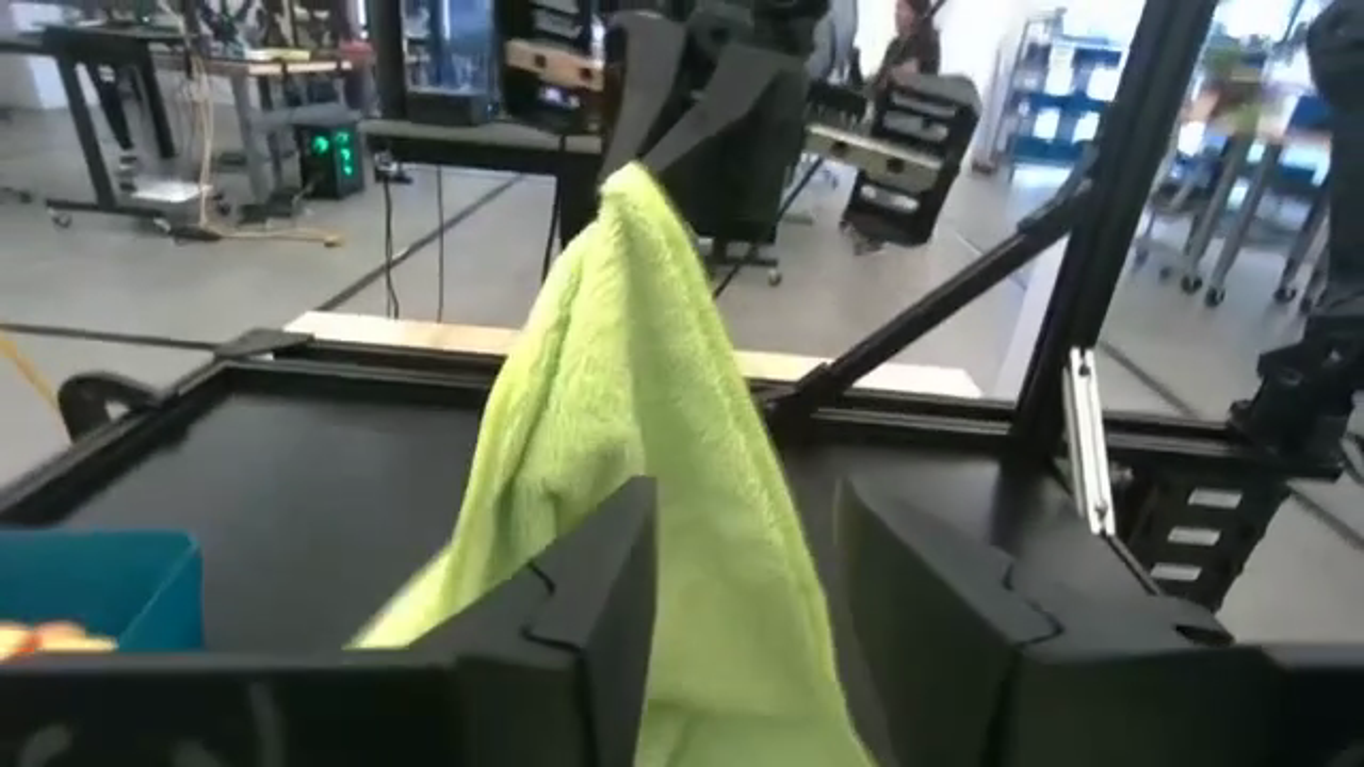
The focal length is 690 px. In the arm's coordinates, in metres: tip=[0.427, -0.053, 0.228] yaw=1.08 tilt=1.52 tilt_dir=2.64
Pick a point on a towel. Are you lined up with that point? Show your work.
Towel: at (638, 405)
Where the gripper would land, going straight down: below the picture
Gap right in the picture ~ -0.020 m
Gap up in the picture ~ 0.035 m
Picture right, in the arm's axes = (cos(yaw), sin(yaw)) = (cos(1.08), sin(1.08)) = (0.471, 0.882)
Picture up, in the arm's axes = (-sin(yaw), cos(yaw)) = (-0.882, 0.471)
Move = gap right * picture right + gap up * picture up = -0.020 * (0.471, 0.882) + 0.035 * (-0.882, 0.471) = (-0.040, -0.001) m
Target = tip + move = (0.427, -0.053) + (-0.040, -0.001) = (0.387, -0.054) m
Distance to move = sqrt((-0.040)**2 + (-0.001)**2) = 0.040 m
Lined up (within 0.02 m)? 0.040 >= 0.02, so no
